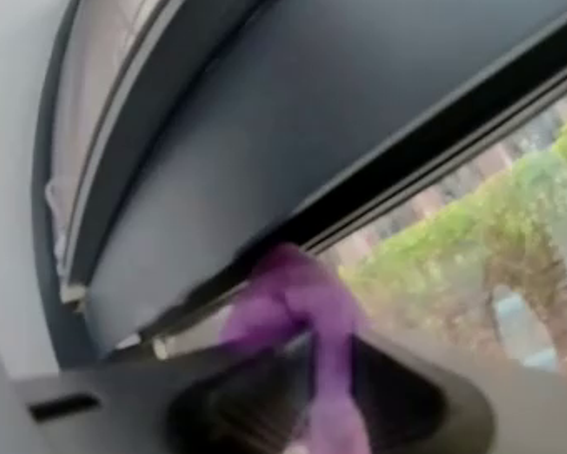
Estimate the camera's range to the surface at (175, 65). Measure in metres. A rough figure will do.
0.07 metres
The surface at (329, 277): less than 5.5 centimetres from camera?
No
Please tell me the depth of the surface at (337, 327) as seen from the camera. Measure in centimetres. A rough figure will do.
10 centimetres
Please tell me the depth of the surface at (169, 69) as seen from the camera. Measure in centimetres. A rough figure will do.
7 centimetres
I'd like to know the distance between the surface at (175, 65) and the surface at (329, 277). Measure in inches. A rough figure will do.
4 inches
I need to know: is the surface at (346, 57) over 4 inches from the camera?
No
